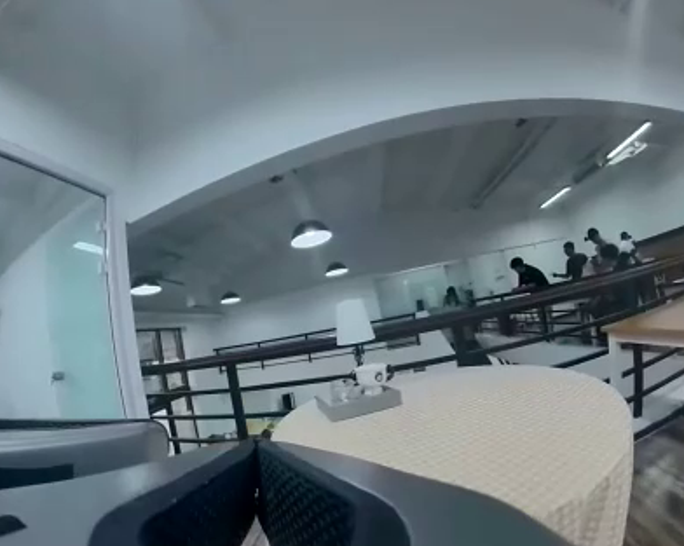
Operator: The spot at pixel 407,128 — depth? (Unit: feet)
Robot: Close to 5.4ft.
Operator: How far off is the spot at pixel 290,124 from whoever took this picture? (Unit: feet)
Robot: Approximately 5.3ft.
Operator: Depth reading at the spot at pixel 314,428? (Unit: feet)
Robot: The camera is 2.2ft from the spot at pixel 314,428.
